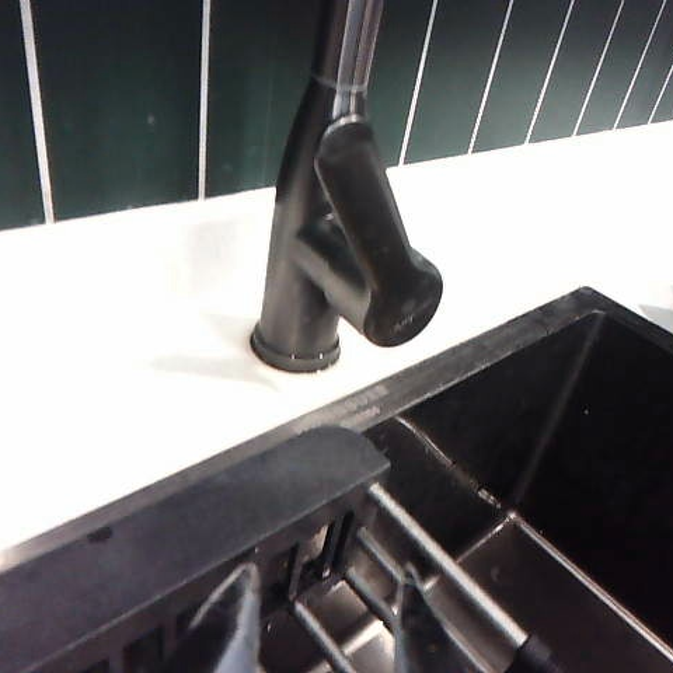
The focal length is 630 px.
am I lined up on the faucet to within 0.01 m

no

How far forward until the jaws are level with the faucet?

about 0.184 m

